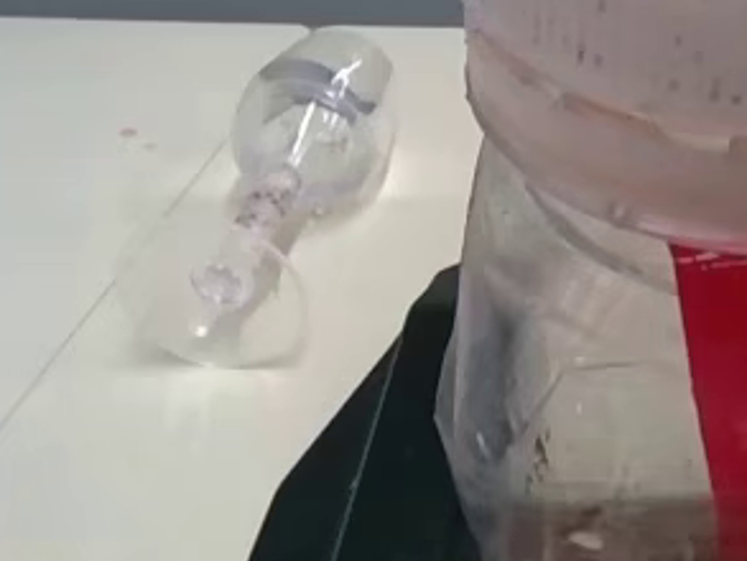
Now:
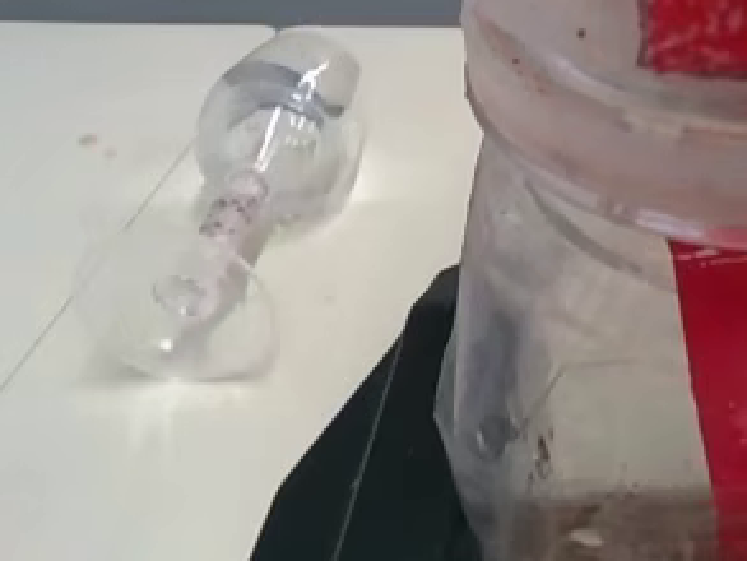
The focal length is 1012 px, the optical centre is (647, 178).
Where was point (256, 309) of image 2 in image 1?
[289, 298]
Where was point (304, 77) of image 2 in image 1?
[338, 75]
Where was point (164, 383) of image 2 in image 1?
[199, 368]
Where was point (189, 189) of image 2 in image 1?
[226, 182]
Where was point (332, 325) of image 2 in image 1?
[362, 315]
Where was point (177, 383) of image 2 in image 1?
[211, 369]
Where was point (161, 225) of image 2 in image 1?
[199, 215]
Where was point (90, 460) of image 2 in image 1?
[128, 440]
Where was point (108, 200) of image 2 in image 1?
[146, 190]
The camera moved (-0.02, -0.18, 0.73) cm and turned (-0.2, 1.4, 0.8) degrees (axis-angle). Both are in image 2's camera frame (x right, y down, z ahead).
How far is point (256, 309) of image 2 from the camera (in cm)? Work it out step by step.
In image 1: (289, 298)
Lens distortion: small
Corrected for the turn = (289, 298) rotated by (0.2, -1.4, -0.8) degrees = (263, 301)
Disparity in y = 301 − 309 = -8 px, too small to triangulate
Estimated depth ≈ 38.5 cm
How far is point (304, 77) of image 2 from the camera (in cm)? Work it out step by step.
In image 1: (338, 75)
Lens distortion: small
Corrected for the turn = (338, 75) rotated by (0.2, -1.4, -0.8) degrees = (309, 75)
Disparity in x = 309 − 304 = 5 px, too small to triangulate
Estimated depth ≈ 41.1 cm
